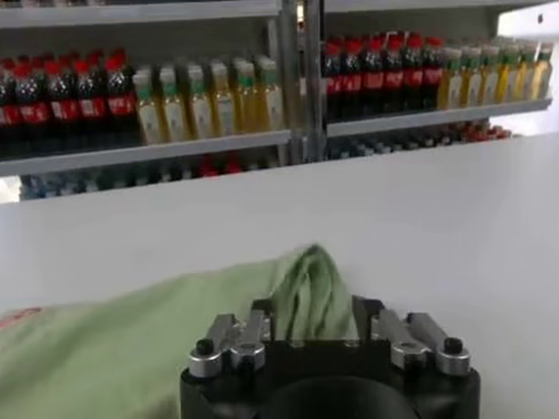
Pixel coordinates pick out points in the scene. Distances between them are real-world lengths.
[INFO] distance between the point at x=158, y=270 and the point at x=96, y=175: 101.2cm
[INFO] deeper object, the point at x=288, y=70 vs the point at x=96, y=175: The point at x=96, y=175
[INFO] the point at x=180, y=105 → the point at x=95, y=177 length: 41.7cm
[INFO] farther target (the point at x=180, y=105, the point at x=95, y=177): The point at x=95, y=177
[INFO] farther target (the point at x=158, y=270, the point at x=41, y=62): The point at x=41, y=62
[INFO] the point at x=277, y=240 z-depth: 42.2cm
[INFO] direct distance the point at x=277, y=240–the point at x=288, y=70: 77.8cm
